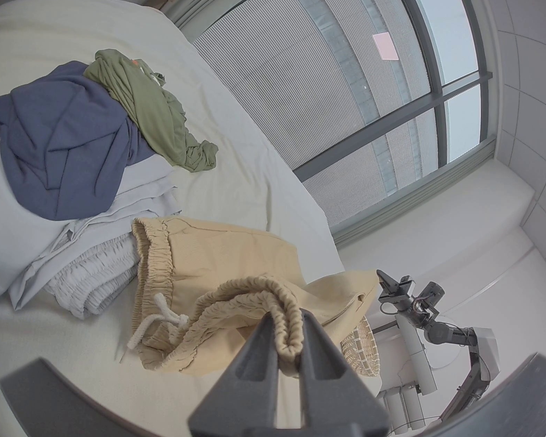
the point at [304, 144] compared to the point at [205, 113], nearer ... The point at [205, 113].
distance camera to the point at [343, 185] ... 1.76 m.
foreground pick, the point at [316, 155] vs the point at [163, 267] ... The point at [163, 267].
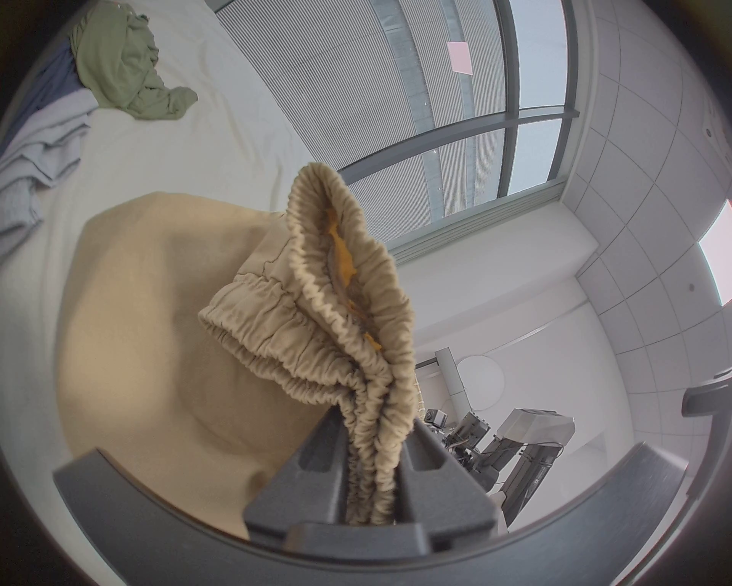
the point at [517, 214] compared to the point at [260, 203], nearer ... The point at [260, 203].
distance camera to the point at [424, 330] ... 1.98 m.
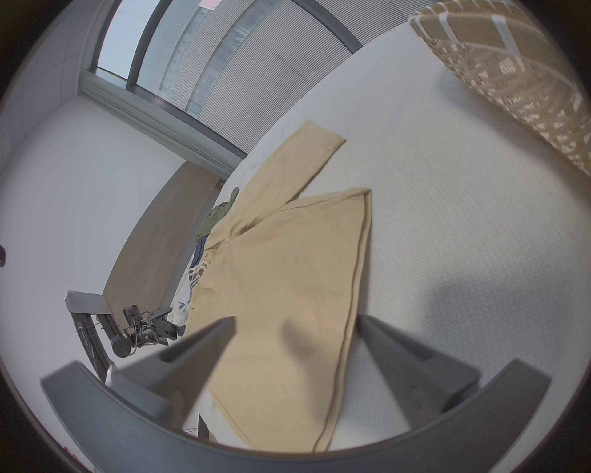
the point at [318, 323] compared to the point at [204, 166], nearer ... The point at [318, 323].
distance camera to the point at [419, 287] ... 0.07 m.
